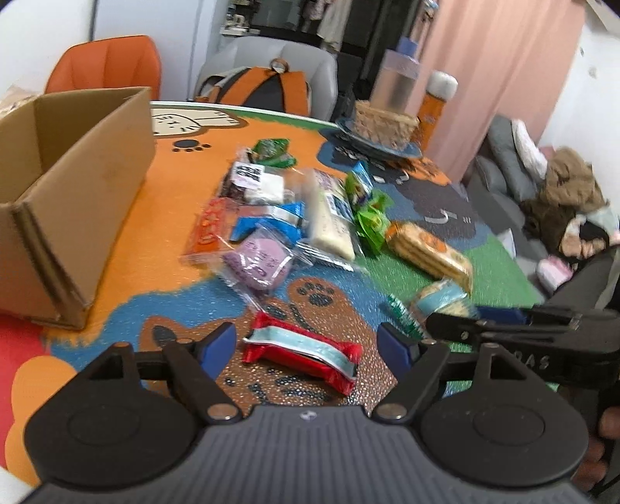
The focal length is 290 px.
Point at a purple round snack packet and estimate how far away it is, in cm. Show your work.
Pixel: (261, 263)
Edge pixels: (244, 241), (279, 284)
Size in pixels = sqrt((279 - 244)^2 + (284 - 241)^2) = 55 px
Real size ≈ 3.8 cm
Distance from the camera = focal length * real size / size in pixels = 290 * 3.8 / 55 = 20.0 cm
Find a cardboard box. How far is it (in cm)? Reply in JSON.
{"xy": [76, 152], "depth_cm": 11.0}
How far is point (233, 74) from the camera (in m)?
0.75
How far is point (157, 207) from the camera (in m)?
0.24
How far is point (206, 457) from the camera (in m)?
0.04
